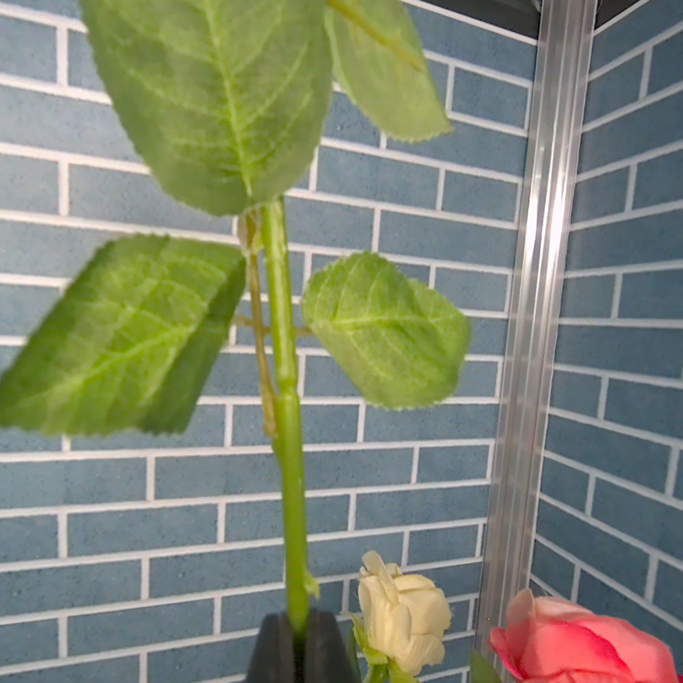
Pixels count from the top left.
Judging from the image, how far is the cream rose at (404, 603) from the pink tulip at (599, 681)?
108 mm
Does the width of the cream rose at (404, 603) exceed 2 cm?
yes
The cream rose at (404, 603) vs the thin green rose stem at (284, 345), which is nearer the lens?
the thin green rose stem
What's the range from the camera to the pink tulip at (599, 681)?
190 mm
